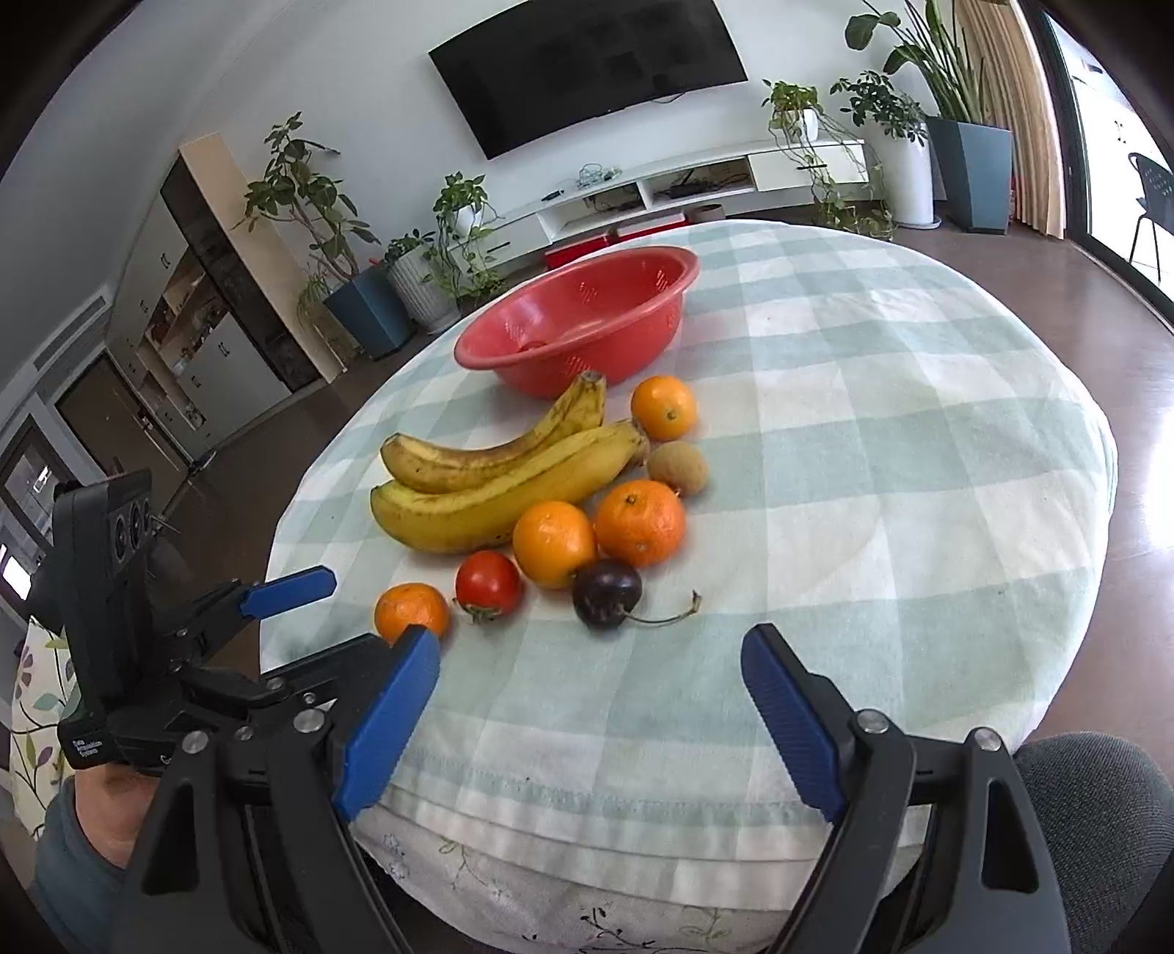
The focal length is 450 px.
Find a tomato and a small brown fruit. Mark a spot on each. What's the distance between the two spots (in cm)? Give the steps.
Tomato: at (486, 577), depth ~ 19.7 cm
Small brown fruit: at (679, 465), depth ~ 20.4 cm
Offset across the image ~ 10.1 cm
Depth offset = 20.4 - 19.7 = 0.7 cm
Distance = sqrt(offset across the image**2 + depth offset**2) = sqrt(10.1**2 + 0.7**2) = 10.1 cm
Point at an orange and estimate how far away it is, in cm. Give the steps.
Pixel: (642, 514)
Edge pixels: (595, 523), (685, 523)
Span in pixels = 685 - 595 = 90 px
Actual span ~ 3.8 cm
Distance = focal length * actual span / span in pixels = 450 * 3.8 / 90 = 19.0 cm
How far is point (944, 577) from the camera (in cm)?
13.4
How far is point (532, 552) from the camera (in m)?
0.191
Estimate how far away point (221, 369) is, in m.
2.777
